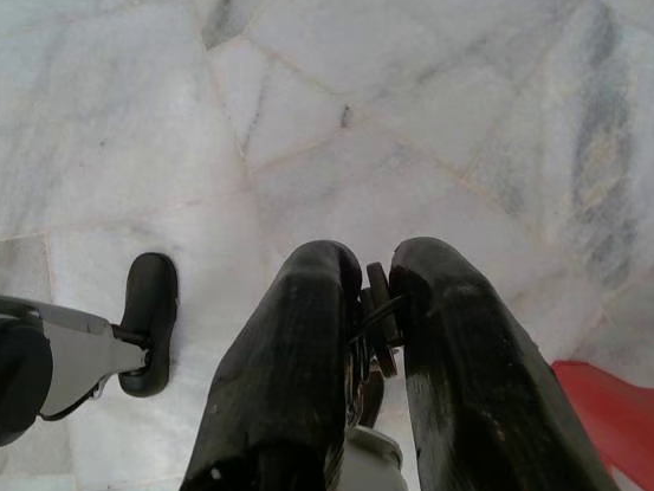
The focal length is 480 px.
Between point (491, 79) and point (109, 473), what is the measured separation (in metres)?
0.77

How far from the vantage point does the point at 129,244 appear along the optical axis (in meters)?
0.69

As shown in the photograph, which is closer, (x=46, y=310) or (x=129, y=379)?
(x=46, y=310)

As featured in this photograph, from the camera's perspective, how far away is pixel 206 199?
68.4 centimetres

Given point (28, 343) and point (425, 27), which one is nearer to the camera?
point (28, 343)

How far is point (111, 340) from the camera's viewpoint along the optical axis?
0.52m

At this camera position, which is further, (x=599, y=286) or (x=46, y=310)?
(x=599, y=286)

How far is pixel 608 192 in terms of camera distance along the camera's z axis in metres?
0.65

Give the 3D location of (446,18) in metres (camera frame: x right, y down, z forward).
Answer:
(0.172, -0.327, 0.671)

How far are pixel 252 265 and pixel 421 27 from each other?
41.8cm

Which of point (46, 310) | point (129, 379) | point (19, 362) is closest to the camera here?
point (19, 362)

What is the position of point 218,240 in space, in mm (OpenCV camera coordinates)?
(-154, -7, 680)

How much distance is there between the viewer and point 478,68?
66.5cm

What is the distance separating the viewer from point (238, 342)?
0.241 ft

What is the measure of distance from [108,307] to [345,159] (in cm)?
40.0

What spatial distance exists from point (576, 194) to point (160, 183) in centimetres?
58.9

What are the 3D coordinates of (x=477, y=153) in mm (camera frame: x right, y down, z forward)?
(210, -129, 659)

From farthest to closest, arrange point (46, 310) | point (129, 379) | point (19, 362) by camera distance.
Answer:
point (129, 379) > point (46, 310) > point (19, 362)

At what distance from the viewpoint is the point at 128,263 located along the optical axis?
2.261 feet

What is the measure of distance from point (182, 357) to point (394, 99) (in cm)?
47.1

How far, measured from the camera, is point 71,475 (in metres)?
0.68

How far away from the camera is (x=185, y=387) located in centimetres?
67.4

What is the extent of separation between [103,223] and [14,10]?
363mm
